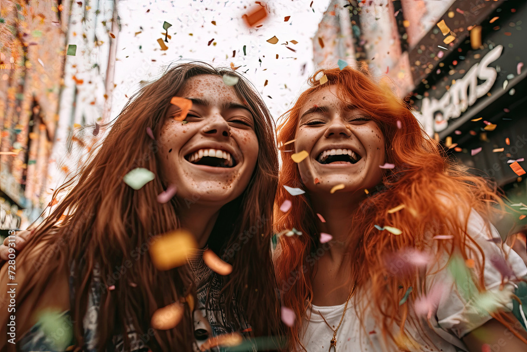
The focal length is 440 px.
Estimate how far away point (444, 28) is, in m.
1.287
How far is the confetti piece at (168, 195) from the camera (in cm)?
57.1
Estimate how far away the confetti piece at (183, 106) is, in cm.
58.7
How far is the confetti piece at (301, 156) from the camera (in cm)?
63.8
